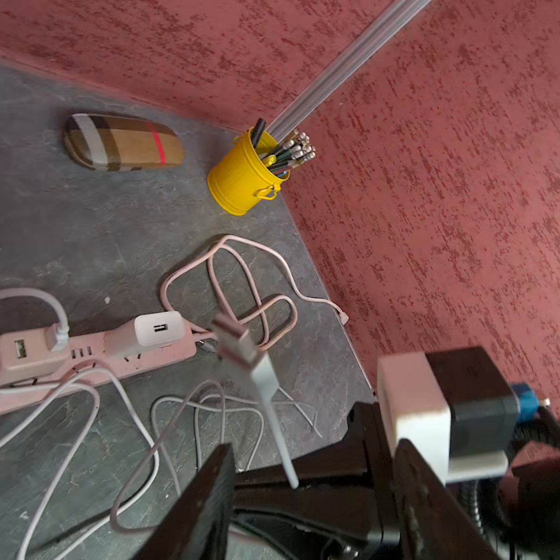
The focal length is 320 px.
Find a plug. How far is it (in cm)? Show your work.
Pixel: (150, 331)
Endpoints: (140, 315), (150, 350)
Size in the image = sqrt((150 - 140)^2 + (350 - 315)^2) = 36 px
Real size ≈ 3.0 cm
Distance from the camera = focal length * real size / size in the image = 320 * 3.0 / 36 = 26.7 cm
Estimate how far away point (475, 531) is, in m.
0.063
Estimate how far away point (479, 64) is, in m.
0.591
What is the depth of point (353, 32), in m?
0.631
